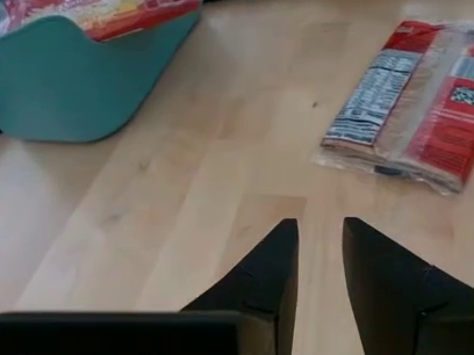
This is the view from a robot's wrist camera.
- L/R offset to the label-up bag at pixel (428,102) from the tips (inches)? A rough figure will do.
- 4 inches right to line up with the label-up bag at pixel (428,102).
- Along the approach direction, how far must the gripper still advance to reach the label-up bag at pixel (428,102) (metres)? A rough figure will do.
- Around 0.18 metres forward.
